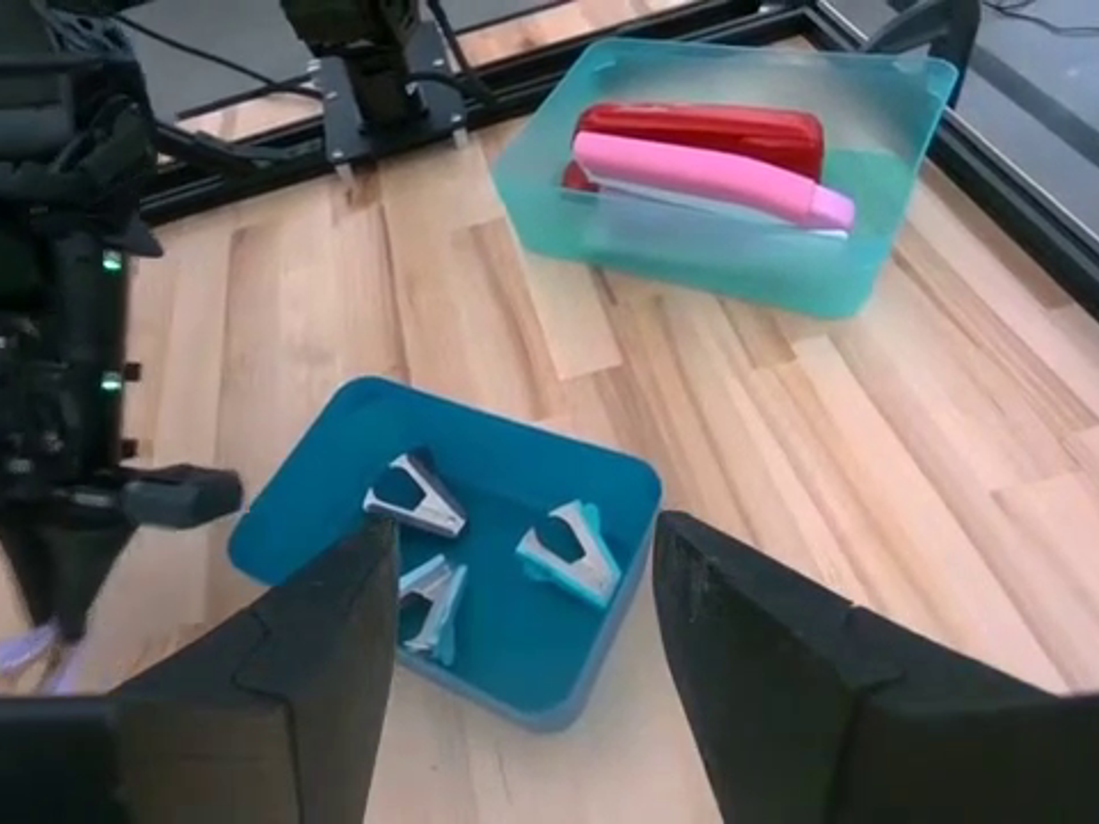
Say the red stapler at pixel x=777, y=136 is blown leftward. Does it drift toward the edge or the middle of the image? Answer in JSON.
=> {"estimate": "the middle"}
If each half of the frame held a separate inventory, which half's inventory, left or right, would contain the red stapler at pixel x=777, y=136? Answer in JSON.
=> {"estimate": "right"}
